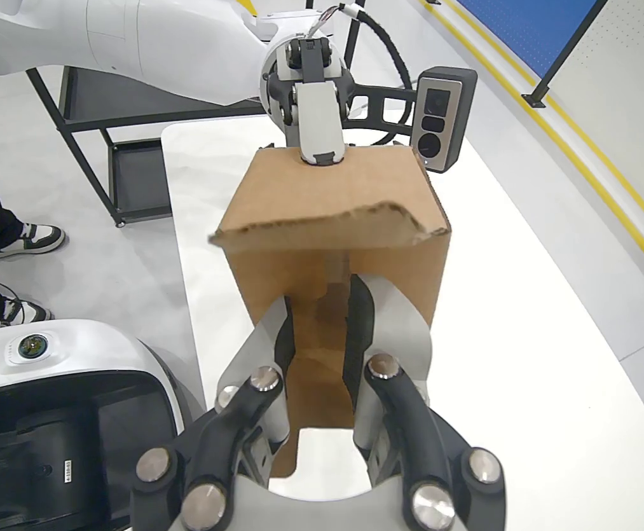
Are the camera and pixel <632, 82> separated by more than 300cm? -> No
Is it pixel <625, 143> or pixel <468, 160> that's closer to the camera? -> pixel <468, 160>
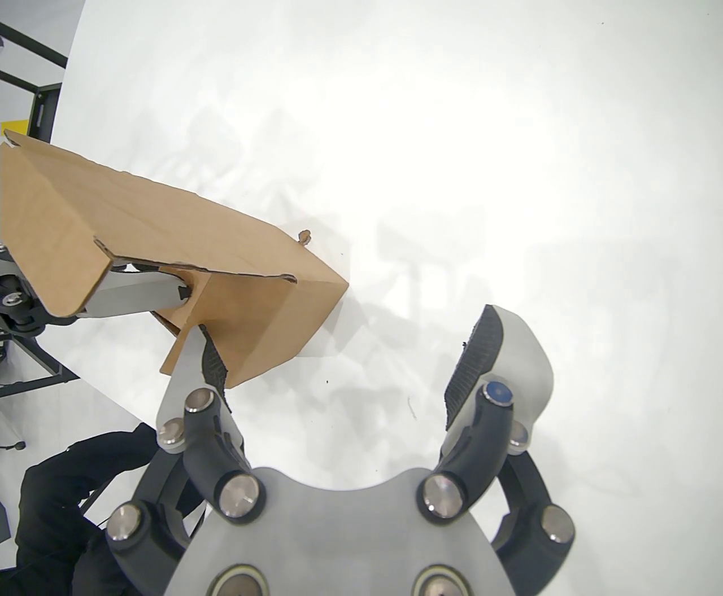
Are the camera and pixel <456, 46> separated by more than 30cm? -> No
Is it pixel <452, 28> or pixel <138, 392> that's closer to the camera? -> pixel <452, 28>
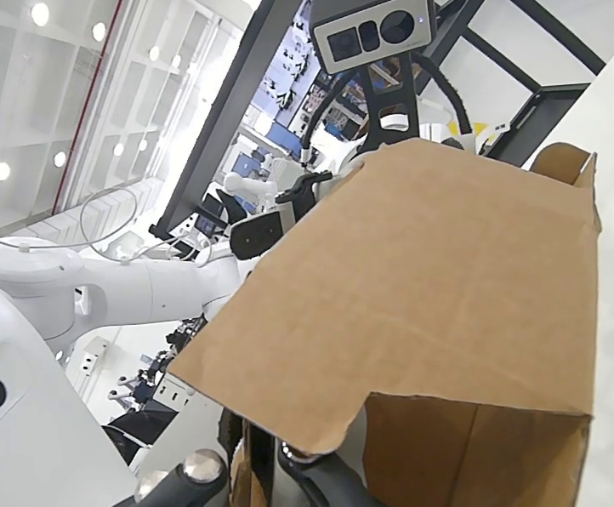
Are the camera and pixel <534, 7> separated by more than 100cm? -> No
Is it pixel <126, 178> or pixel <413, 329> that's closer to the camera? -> pixel <413, 329>
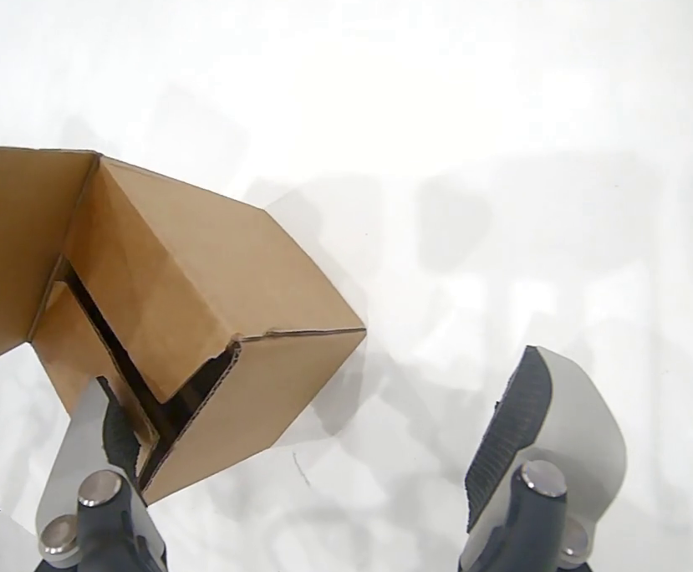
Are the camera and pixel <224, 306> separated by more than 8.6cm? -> Yes
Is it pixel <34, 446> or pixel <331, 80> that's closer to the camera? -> pixel <331, 80>
